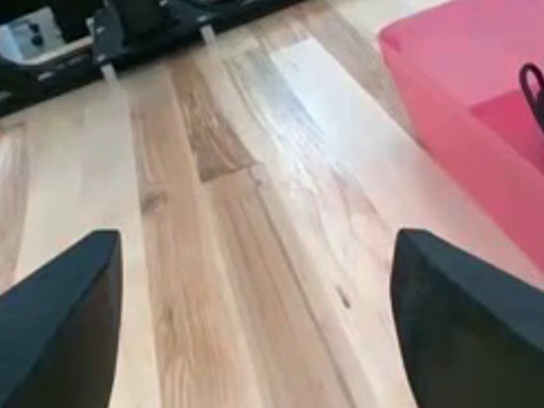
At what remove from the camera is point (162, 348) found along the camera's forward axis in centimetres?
36.9

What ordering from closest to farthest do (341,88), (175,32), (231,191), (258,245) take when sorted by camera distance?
(258,245) → (231,191) → (341,88) → (175,32)

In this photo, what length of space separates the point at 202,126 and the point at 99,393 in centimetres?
49.8

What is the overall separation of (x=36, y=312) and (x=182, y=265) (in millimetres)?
354

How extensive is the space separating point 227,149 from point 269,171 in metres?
0.059

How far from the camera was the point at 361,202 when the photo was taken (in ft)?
1.413

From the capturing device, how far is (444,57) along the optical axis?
0.469 m

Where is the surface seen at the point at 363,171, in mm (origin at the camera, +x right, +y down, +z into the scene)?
(55, -21, 458)

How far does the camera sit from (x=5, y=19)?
3.414ft

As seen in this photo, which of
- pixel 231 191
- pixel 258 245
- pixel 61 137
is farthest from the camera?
pixel 61 137

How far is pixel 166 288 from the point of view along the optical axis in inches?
16.20

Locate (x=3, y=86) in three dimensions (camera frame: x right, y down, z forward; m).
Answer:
(-0.285, -0.124, 0.728)

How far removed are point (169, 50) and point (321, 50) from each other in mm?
187

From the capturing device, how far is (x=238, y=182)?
0.490 meters

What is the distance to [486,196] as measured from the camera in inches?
14.66

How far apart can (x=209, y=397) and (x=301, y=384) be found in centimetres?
4.2

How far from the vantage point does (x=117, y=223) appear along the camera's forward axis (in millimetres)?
488

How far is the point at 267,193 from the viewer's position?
1.526 ft

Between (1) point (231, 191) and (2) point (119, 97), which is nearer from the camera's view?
(1) point (231, 191)

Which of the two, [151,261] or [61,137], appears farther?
[61,137]

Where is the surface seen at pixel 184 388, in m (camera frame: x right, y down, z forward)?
(-0.042, 0.085, 0.342)

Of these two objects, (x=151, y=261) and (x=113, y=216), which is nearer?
(x=151, y=261)

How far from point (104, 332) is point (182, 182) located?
42.0 cm
